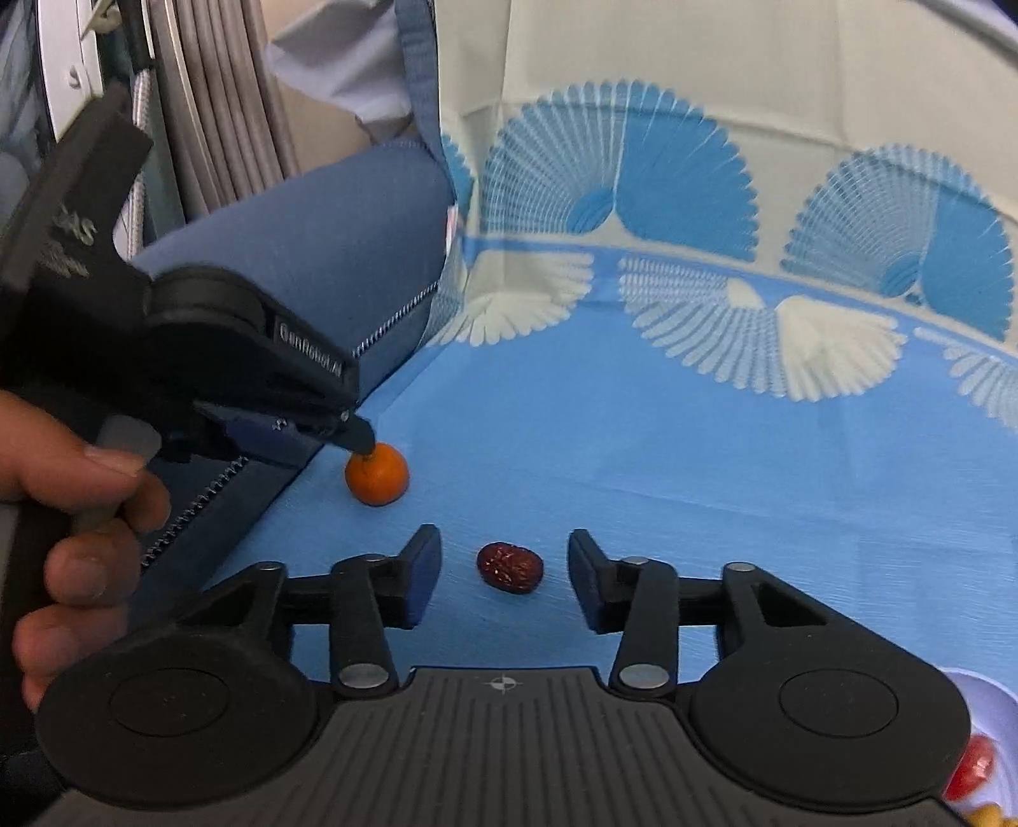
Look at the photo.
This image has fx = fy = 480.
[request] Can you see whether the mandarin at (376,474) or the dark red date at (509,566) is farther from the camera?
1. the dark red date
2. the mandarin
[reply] 2. the mandarin
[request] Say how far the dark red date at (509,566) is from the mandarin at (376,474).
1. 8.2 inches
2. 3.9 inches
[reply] 2. 3.9 inches
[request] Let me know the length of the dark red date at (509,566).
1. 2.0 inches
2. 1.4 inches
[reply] 2. 1.4 inches
